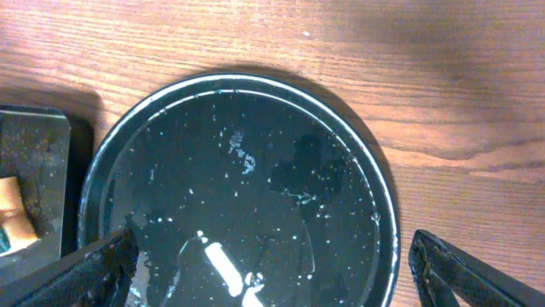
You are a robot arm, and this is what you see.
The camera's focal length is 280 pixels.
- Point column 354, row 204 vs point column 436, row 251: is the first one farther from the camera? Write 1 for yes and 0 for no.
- 1
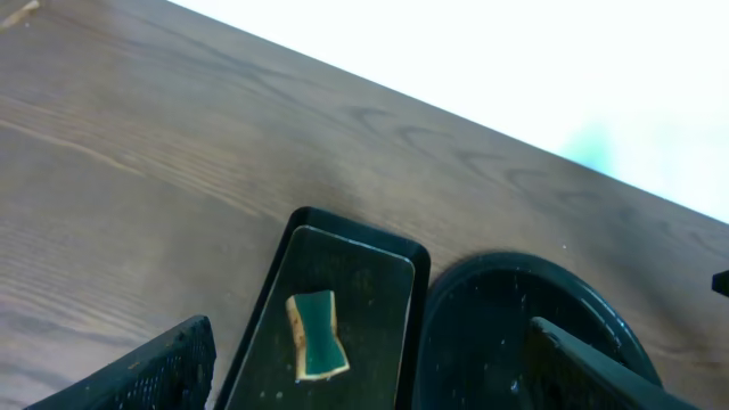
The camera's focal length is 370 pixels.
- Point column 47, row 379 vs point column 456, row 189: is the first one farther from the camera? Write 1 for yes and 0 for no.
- 0
